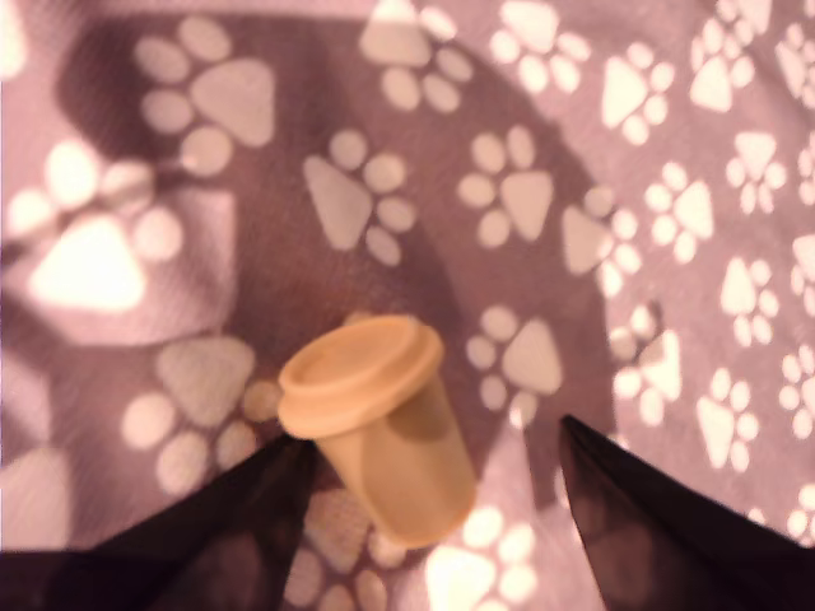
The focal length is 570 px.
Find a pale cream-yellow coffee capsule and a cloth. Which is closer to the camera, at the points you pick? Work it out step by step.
Pale cream-yellow coffee capsule: at (363, 388), depth ~ 10.8 cm
Cloth: at (569, 183), depth ~ 17.5 cm
Depths: 10.8 < 17.5
Closer to the camera: pale cream-yellow coffee capsule
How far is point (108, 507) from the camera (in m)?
0.111
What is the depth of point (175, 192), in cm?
12.2
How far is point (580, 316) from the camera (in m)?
0.172
